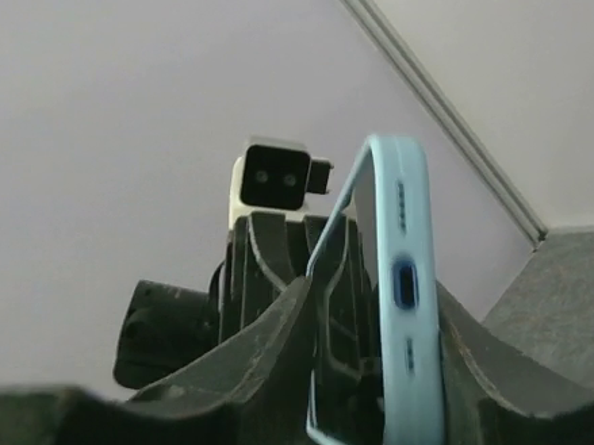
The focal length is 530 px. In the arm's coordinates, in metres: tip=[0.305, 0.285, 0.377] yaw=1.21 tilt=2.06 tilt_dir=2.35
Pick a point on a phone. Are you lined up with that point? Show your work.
Phone: pixel (384, 192)
Going straight down, the gripper lands: below the picture
Error right in the picture: about 0.024 m
Error up in the picture: about -0.029 m, ignoring height (the point only appears above the landing spot because of the viewpoint)
Picture right, in the arm's axes = (cos(yaw), sin(yaw)) = (cos(1.21), sin(1.21)) = (0.353, 0.936)
Picture up, in the arm's axes = (-sin(yaw), cos(yaw)) = (-0.936, 0.353)
Move = error right * picture right + error up * picture up = 0.024 * (0.353, 0.936) + (-0.029) * (-0.936, 0.353) = (0.036, 0.012) m
Target = tip + move = (0.305, 0.285) + (0.036, 0.012) = (0.341, 0.297) m
Length of the move = sqrt(0.036^2 + 0.012^2) = 0.038 m
Lined up (within 0.02 m)? 0.038 >= 0.02, so no
